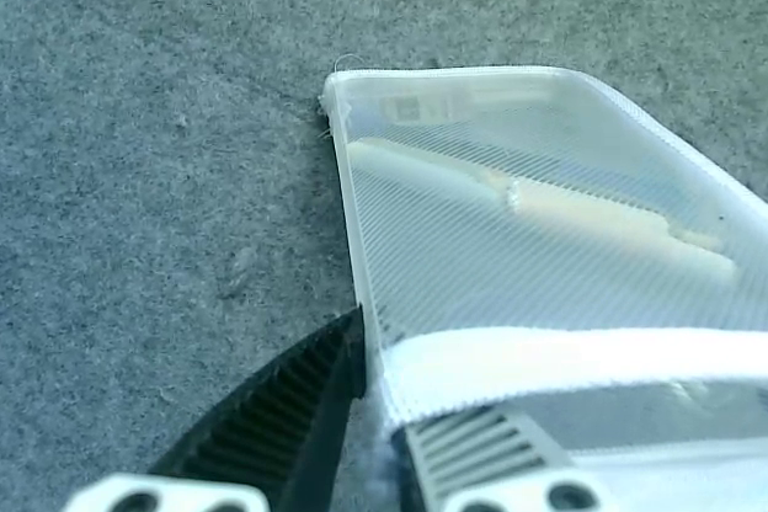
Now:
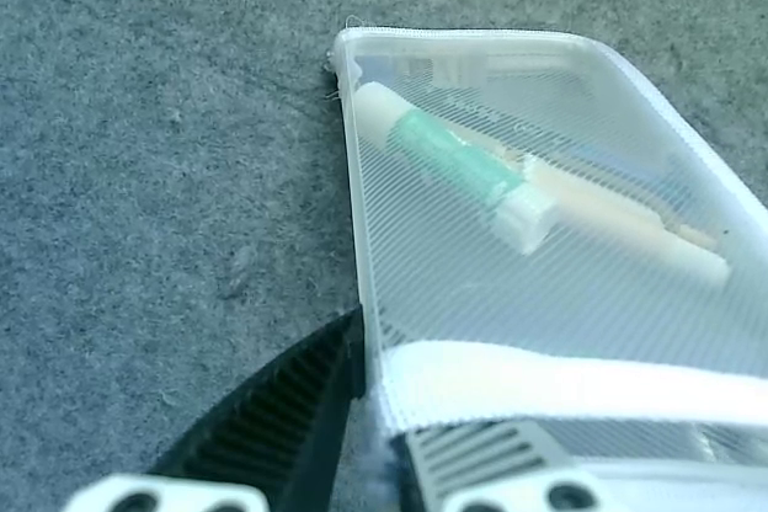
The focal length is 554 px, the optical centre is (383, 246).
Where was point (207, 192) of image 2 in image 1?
[210, 195]
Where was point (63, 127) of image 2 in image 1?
[71, 128]
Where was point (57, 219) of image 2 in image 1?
[62, 217]
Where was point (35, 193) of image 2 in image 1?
[41, 192]
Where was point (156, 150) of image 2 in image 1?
[162, 153]
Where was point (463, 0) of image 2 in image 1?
[461, 18]
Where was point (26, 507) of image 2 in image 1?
[22, 499]
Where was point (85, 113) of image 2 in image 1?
[94, 115]
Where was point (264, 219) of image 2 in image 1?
[264, 222]
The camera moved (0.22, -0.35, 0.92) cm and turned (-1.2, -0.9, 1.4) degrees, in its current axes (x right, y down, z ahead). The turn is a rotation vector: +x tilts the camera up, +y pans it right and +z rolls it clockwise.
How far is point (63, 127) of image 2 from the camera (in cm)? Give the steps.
In image 1: (71, 128)
Lens distortion: small
With the camera's turn undone = (71, 128) rotated by (1.2, 0.9, -1.4) degrees = (78, 124)
Shift in x = 78 − 63 = 15 px
Pixels from centre = 78 − 383 = -305 px
Depth = (focal length × move right − pixels from centre × move ahead) / shift = (554 × 0.22 − (-305) × 0.92) / 15 = (121.88 − (-280.6)) / 15 = 402.48 / 15 = 26.8 cm
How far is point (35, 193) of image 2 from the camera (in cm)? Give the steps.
In image 1: (41, 192)
Lens distortion: small
With the camera's turn undone = (41, 192) rotated by (1.2, 0.9, -1.4) degrees = (51, 189)
Shift in x = 51 − 35 = 16 px
Pixels from centre = 51 − 383 = -332 px
Depth = (focal length × move right − pixels from centre × move ahead) / shift = (554 × 0.22 − (-332) × 0.92) / 16 = (121.88 − (-305.44)) / 16 = 427.32 / 16 = 26.7 cm
